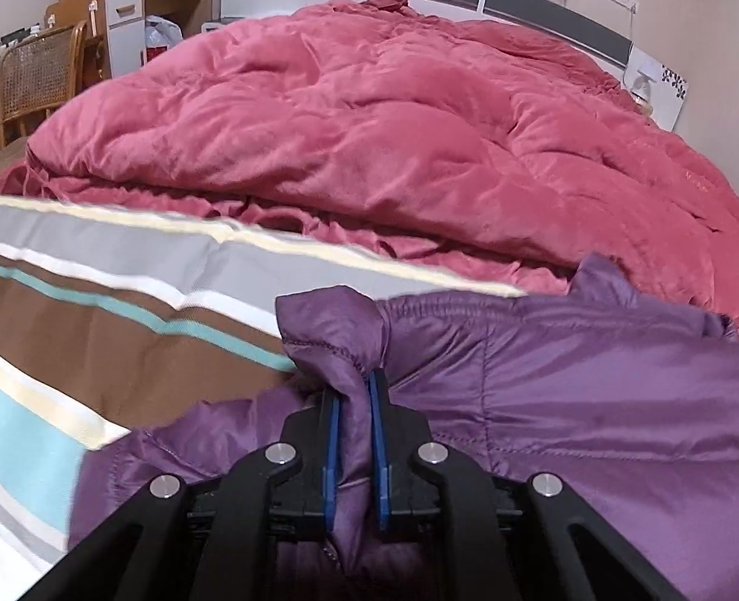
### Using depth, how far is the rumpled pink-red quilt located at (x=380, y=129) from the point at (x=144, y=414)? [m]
0.32 m

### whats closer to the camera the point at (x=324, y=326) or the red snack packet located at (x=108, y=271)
I can't see the red snack packet here.

